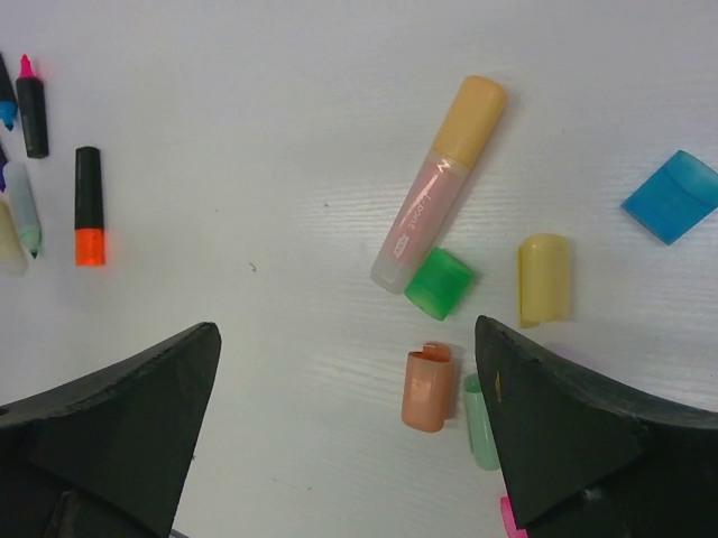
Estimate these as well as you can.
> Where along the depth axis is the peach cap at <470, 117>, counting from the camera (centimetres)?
21 cm
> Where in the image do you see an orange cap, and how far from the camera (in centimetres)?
<89, 247>, 38 cm
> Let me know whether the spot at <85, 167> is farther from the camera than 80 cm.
no
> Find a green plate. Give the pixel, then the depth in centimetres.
not in view
